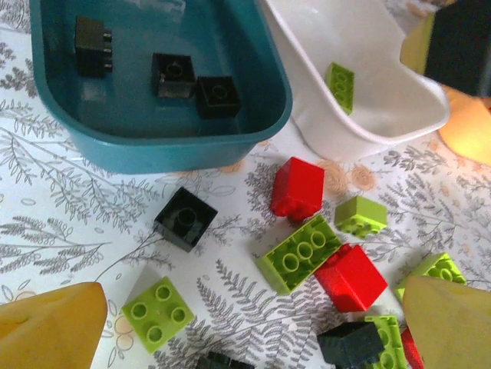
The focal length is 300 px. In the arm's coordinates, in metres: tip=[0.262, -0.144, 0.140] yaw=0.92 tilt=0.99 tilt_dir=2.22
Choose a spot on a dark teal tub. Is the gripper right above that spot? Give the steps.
Dark teal tub: pixel (130, 131)
Where the gripper would land: (189, 317)
Offset right in the image ~ -0.055 m
Offset up in the image ~ 0.135 m
Image right, in the arm's axes = (cos(yaw), sin(yaw)) = (cos(0.92), sin(0.92)) = (0.606, 0.796)
Image up, in the arm's axes = (-sin(yaw), cos(yaw)) = (-0.796, 0.606)
Move = offset right * image right + offset up * image up = -0.055 * (0.606, 0.796) + 0.135 * (-0.796, 0.606) = (-0.141, 0.038) m
Goal = tip + move = (0.262, -0.144) + (-0.141, 0.038) = (0.121, -0.106) m
Length of the move = sqrt((-0.141)**2 + 0.038**2) = 0.146 m
Lined up (within 0.02 m)? 0.146 >= 0.02, so no
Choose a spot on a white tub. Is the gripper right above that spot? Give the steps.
White tub: pixel (400, 105)
Where the gripper would land: (189, 317)
Offset right in the image ~ 0.226 m
Offset up in the image ~ 0.228 m
Image right, in the arm's axes = (cos(yaw), sin(yaw)) = (cos(0.92), sin(0.92)) = (0.606, 0.796)
Image up, in the arm's axes = (-sin(yaw), cos(yaw)) = (-0.796, 0.606)
Move = offset right * image right + offset up * image up = 0.226 * (0.606, 0.796) + 0.228 * (-0.796, 0.606) = (-0.045, 0.318) m
Goal = tip + move = (0.262, -0.144) + (-0.045, 0.318) = (0.217, 0.174) m
Length of the move = sqrt((-0.045)**2 + 0.318**2) = 0.321 m
Lined up (within 0.02 m)? 0.321 >= 0.02, so no
